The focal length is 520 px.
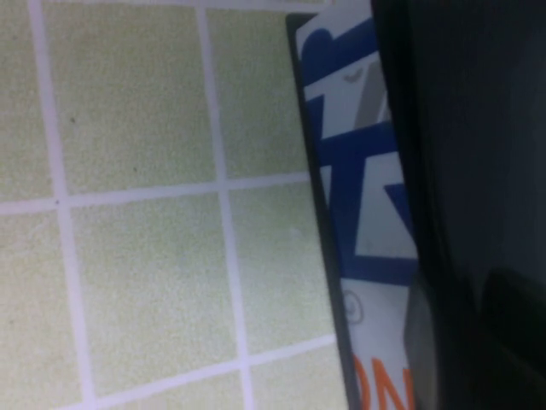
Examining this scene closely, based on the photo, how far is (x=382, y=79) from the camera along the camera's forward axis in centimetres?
11.8

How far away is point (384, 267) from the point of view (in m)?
0.128

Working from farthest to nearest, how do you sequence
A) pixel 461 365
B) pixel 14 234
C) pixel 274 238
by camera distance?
1. pixel 274 238
2. pixel 14 234
3. pixel 461 365

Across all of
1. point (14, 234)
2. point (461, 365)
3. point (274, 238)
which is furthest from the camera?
point (274, 238)

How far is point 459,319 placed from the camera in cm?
9.2

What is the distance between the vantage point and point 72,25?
0.122 meters

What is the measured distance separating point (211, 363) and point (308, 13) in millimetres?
101

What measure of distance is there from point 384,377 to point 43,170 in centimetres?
9.8

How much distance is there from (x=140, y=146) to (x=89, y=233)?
2.5 cm

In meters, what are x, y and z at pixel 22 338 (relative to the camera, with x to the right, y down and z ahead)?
(-0.056, 0.028, 0.118)

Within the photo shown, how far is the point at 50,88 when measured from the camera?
0.120m

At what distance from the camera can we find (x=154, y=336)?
0.428 feet

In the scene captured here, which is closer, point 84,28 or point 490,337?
point 490,337

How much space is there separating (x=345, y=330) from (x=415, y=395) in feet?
0.128

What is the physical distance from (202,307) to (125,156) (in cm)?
4.3

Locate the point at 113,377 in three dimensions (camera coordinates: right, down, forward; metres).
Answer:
(-0.038, 0.039, 0.126)

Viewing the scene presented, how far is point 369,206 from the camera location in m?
0.130

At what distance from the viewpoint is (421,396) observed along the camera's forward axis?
0.351 ft

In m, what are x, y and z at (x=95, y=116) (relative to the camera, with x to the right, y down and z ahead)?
(-0.042, -0.024, 0.124)

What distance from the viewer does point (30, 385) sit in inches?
4.67

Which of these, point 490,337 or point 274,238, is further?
point 274,238

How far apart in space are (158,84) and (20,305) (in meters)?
0.062
